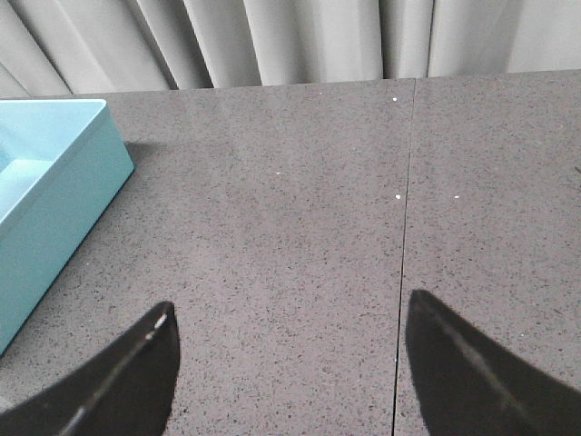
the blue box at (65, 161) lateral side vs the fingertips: left
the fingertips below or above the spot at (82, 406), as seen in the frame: above
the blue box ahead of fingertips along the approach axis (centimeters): 36
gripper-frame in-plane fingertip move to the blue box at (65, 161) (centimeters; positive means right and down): [-24, 5]
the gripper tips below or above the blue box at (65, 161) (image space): below
